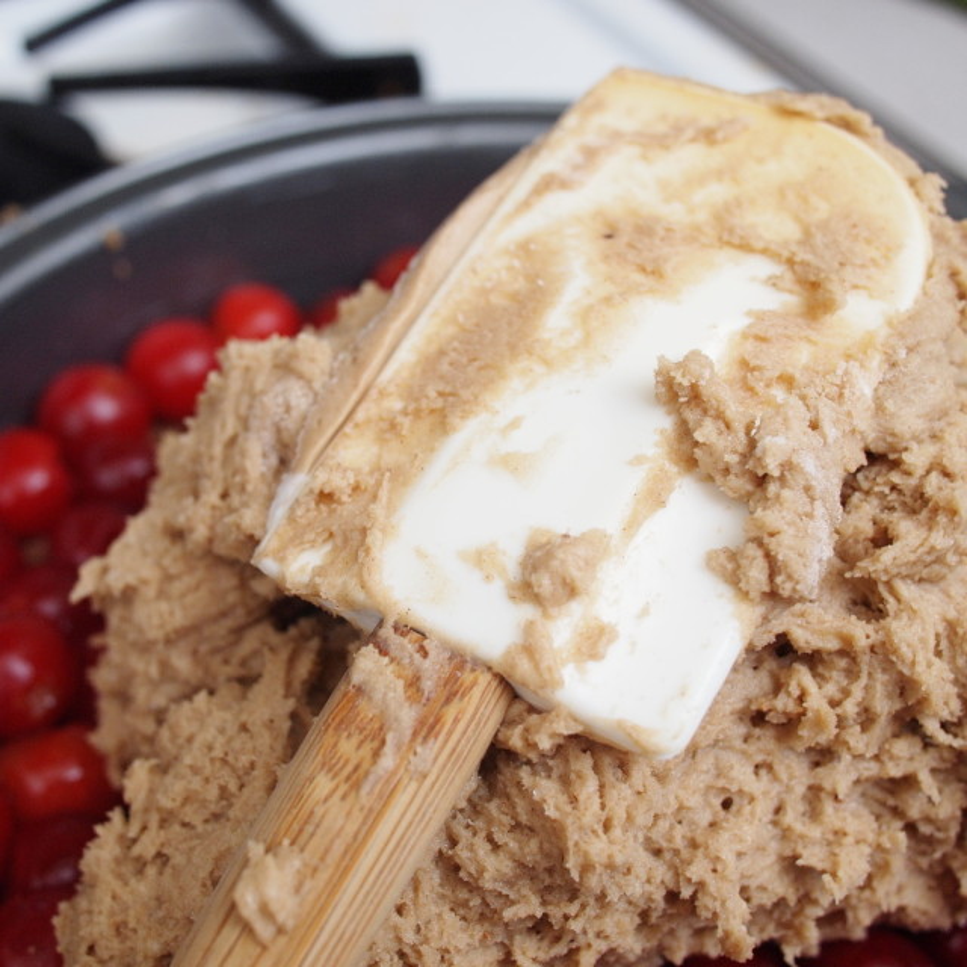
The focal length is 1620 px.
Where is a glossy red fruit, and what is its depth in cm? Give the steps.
Location: (94, 405)
Edges: (38, 408), (150, 405)
Apparent size = sqrt((150 - 38)**2 + (408 - 405)**2) = 112 px
Physical size ~ 2.1 cm
Distance = focal length * physical size / apparent size = 1620 * 2.1 / 112 = 30.4 cm
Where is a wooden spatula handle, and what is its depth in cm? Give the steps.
Location: (358, 806)
Edges: (240, 966), (458, 658)
Apparent size = sqrt((458 - 240)**2 + (966 - 658)**2) = 377 px
Physical size ~ 4.3 cm
Distance = focal length * physical size / apparent size = 1620 * 4.3 / 377 = 18.5 cm
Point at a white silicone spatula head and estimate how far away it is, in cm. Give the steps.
Location: (571, 410)
Edges: (432, 633), (795, 114)
Apparent size = sqrt((795 - 432)**2 + (633 - 114)**2) = 633 px
Physical size ~ 8.1 cm
Distance = focal length * physical size / apparent size = 1620 * 8.1 / 633 = 20.7 cm
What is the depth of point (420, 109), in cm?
31.8
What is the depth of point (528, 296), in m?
0.217
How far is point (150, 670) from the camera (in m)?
0.233
